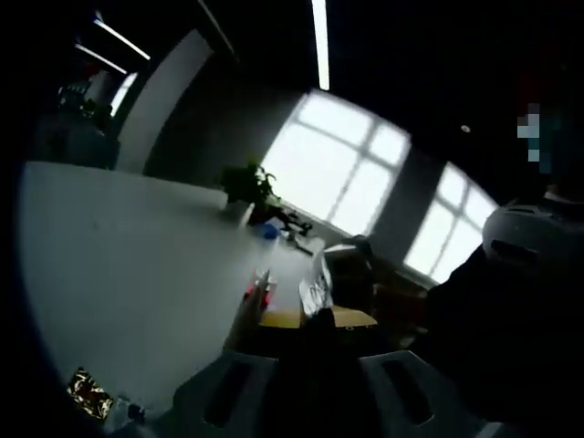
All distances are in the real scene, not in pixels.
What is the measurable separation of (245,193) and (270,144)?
5.077 feet

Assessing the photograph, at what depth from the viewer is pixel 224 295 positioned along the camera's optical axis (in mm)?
403

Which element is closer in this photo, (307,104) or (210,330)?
(210,330)

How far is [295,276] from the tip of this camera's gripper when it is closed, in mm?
634

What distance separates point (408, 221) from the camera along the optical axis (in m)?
2.368

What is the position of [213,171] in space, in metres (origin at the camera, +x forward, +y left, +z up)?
(2.334, 1.327, 0.728)

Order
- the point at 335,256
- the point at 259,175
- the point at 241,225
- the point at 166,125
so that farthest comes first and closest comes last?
1. the point at 166,125
2. the point at 259,175
3. the point at 241,225
4. the point at 335,256

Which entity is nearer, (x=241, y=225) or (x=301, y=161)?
(x=241, y=225)

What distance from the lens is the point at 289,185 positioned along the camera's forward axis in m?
2.449

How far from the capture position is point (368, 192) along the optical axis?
2423mm

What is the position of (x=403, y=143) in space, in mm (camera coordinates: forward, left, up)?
(2323, -1307, 1132)

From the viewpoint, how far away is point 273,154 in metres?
2.423

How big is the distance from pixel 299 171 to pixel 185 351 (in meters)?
2.401

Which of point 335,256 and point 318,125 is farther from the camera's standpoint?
point 318,125

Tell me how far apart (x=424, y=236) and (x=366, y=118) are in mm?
1838

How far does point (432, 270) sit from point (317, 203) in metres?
1.938

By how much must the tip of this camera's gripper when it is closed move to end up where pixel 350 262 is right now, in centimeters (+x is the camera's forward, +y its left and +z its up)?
(12.8, -5.7, 0.0)

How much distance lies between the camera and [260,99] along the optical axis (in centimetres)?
226.6

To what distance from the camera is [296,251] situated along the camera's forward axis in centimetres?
109.9

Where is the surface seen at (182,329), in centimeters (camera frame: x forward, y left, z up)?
(23.6, 21.6, -17.7)

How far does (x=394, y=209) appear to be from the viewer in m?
2.382

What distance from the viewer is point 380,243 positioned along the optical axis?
7.944 ft

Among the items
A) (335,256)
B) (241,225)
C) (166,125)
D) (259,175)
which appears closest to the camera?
(335,256)

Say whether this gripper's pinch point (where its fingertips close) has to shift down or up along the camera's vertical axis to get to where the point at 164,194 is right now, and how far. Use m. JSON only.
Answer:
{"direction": "up", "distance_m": 0.200}

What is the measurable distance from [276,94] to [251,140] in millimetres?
785

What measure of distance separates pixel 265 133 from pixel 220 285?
7.686ft

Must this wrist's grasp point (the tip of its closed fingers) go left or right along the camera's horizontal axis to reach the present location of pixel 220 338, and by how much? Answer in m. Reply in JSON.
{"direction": "left", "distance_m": 0.157}
